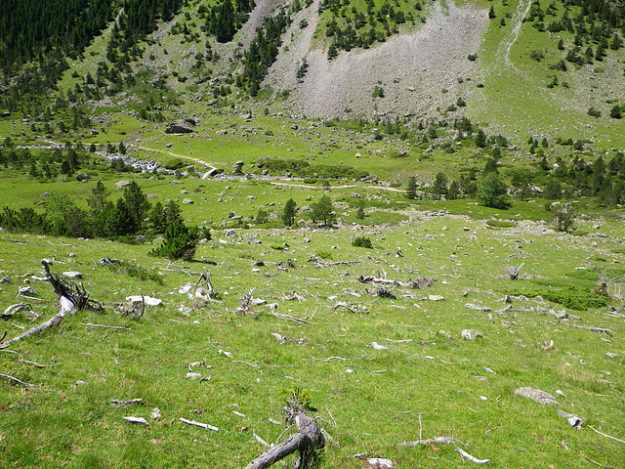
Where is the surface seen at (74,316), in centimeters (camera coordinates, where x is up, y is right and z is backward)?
(-261, -762, -1006)

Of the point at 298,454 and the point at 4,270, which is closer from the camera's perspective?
the point at 298,454

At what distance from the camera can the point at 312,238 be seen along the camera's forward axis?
41.8 meters

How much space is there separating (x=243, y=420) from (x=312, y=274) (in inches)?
720

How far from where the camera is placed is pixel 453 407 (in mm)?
9594

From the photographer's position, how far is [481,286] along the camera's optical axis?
2572 cm

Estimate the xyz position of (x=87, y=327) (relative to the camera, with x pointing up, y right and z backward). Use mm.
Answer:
(-2908, -7019, -9797)

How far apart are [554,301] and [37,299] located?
29972 mm

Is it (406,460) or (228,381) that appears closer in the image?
(406,460)

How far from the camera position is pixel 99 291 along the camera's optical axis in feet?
45.7

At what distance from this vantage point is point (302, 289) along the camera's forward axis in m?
20.7

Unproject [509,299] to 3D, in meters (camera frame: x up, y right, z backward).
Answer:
(-4.63, 14.03, -22.41)

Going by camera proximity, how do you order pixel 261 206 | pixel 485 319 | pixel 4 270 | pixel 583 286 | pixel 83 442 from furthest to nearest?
pixel 261 206 > pixel 583 286 > pixel 485 319 > pixel 4 270 > pixel 83 442

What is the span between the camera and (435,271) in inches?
1152

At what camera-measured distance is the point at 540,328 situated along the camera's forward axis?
17797 millimetres

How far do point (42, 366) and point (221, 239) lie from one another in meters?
31.7

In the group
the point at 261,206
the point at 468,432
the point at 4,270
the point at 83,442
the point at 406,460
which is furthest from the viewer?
the point at 261,206

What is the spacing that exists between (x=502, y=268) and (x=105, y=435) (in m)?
34.3

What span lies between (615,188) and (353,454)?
91097 mm

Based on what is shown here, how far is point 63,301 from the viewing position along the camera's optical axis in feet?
33.7

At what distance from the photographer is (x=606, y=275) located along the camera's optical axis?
1120 inches

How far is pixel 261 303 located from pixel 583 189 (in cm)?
9410

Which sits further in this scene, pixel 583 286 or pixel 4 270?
pixel 583 286
